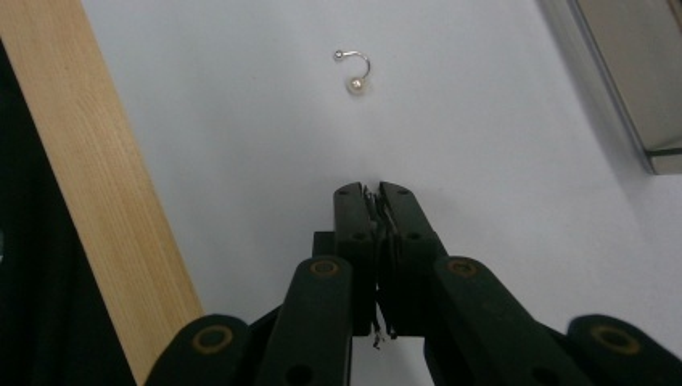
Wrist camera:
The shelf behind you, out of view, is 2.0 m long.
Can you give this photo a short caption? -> Gripper near a small curved earring
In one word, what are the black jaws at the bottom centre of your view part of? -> Gripper
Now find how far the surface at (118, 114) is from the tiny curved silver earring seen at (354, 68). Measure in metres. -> about 0.100 m
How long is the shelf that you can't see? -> The shelf is 2.0 m long.
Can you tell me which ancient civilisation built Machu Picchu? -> Machu Picchu was built by the Inca.
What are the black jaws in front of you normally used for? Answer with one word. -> Grasping
